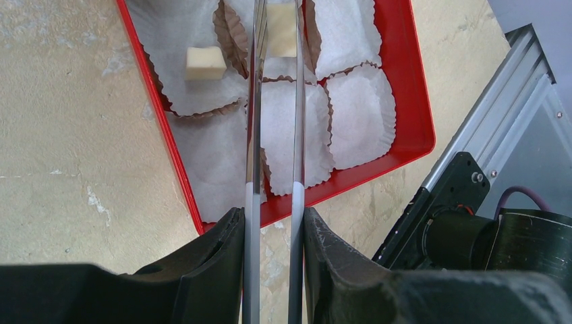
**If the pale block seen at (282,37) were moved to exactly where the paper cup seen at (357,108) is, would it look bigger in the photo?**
no

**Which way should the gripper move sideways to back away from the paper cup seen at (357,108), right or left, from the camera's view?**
left

